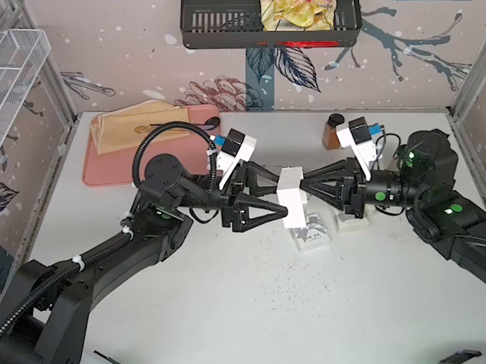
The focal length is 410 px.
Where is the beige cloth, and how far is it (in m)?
(126, 126), 1.195 m
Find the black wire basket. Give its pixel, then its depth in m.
(209, 21), 1.077 m
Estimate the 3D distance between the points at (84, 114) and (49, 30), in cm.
28.6
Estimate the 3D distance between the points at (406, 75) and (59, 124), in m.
1.051
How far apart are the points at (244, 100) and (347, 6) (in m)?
0.431
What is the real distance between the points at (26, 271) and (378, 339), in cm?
68.1
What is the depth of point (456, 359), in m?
0.670
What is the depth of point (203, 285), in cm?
89.2
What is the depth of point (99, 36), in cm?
107.4
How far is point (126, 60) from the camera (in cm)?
112.4
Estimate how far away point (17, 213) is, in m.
1.016
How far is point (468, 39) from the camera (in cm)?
107.6
